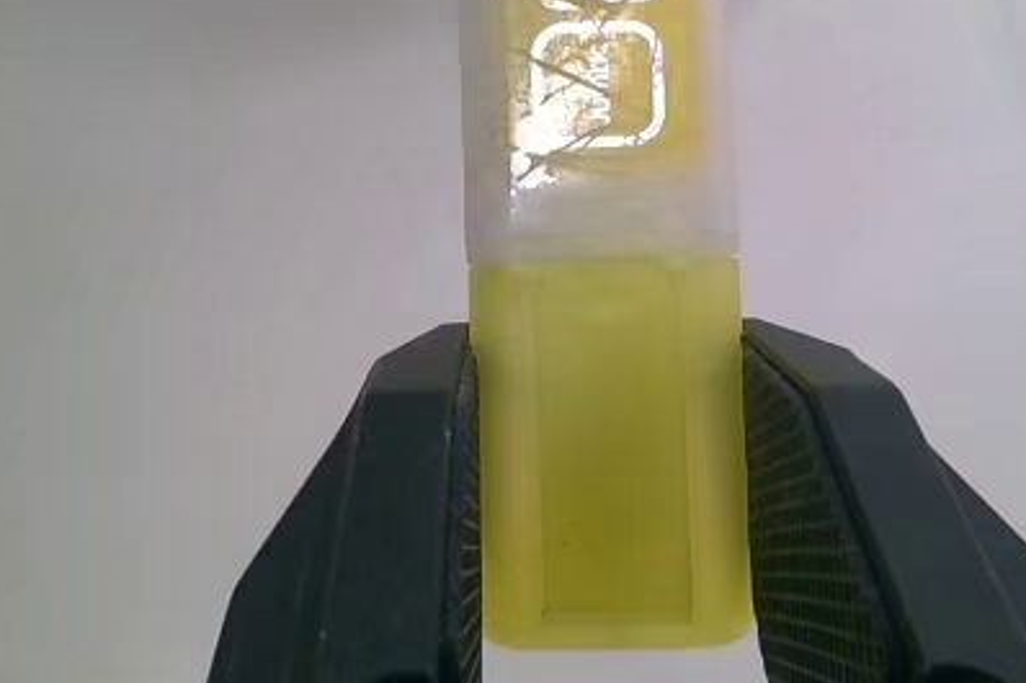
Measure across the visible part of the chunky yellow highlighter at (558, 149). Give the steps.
True span ≈ 2.4 cm
Edge pixels: (466, 154), (728, 142)
Span in the image = sqrt((728 - 466)^2 + (154 - 142)^2) = 262 px
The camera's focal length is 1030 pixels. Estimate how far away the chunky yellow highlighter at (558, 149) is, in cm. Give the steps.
Distance from the camera = focal length * true span / span in the image = 1030 * 2.4 / 262 = 9.4 cm
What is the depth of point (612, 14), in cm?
9.2
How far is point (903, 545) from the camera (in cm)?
6.4
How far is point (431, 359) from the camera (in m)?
0.086
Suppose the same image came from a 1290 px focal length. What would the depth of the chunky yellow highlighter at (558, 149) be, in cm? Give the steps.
Distance from the camera = focal length * true span / span in the image = 1290 * 2.4 / 262 = 11.8 cm
